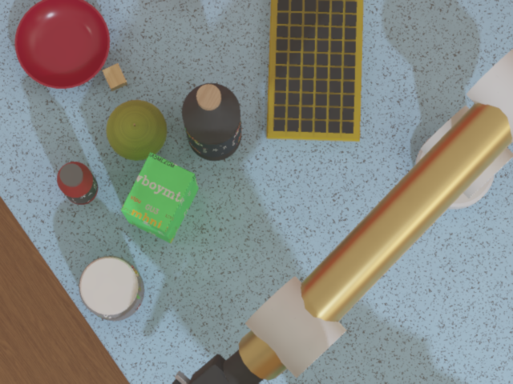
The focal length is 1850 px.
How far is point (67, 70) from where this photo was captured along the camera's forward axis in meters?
2.582

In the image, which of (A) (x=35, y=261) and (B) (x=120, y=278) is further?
(A) (x=35, y=261)

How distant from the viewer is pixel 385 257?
7.152ft

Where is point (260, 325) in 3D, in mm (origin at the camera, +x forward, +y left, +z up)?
(2188, -5, -158)

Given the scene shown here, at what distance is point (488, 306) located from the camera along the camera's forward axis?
254.4 centimetres

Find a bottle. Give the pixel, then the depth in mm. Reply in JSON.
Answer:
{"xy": [77, 182], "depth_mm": 2427}

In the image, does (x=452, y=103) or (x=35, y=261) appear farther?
(x=35, y=261)

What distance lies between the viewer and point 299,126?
8.405 ft

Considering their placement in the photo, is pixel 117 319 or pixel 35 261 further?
pixel 35 261

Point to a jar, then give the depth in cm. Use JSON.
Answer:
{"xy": [111, 288], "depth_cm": 244.5}

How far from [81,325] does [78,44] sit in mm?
995

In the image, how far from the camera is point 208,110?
2.298 metres

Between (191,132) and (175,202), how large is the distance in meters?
0.096

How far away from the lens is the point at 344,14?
258.2 cm

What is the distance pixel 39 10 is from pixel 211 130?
1.210 ft

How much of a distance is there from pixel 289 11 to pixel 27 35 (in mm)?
368

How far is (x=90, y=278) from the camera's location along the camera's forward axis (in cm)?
244.7

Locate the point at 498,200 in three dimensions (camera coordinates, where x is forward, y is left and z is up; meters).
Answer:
(2.563, -0.337, -0.012)

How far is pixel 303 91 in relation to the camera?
256.8 cm
